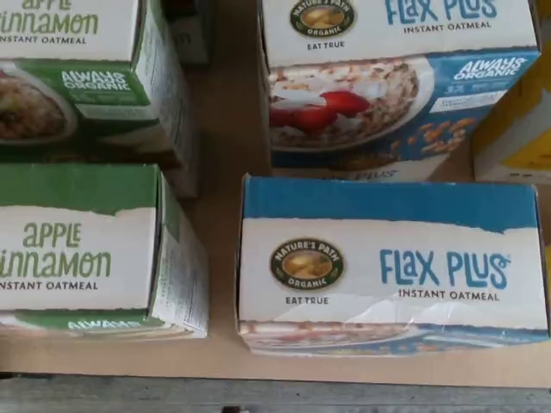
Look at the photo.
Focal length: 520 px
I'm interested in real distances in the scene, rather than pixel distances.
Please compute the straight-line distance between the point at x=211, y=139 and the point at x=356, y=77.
I get 8 inches.

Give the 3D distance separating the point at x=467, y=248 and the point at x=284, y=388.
Looks like 12 inches.

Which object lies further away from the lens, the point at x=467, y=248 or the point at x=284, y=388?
That would be the point at x=284, y=388.

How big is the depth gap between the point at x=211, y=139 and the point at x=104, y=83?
It's 7 inches farther away.

